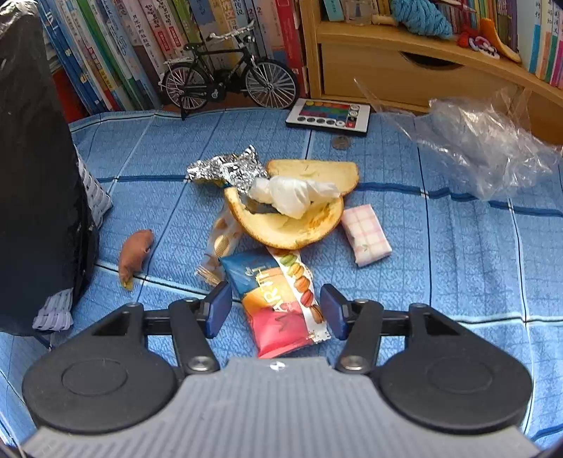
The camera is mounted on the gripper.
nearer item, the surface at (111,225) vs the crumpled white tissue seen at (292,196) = The crumpled white tissue seen at (292,196).
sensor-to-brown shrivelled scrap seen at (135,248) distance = 0.199 m.
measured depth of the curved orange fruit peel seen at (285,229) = 0.185 m.
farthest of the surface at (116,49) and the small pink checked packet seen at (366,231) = The surface at (116,49).
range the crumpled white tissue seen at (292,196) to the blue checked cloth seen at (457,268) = 0.138 m.
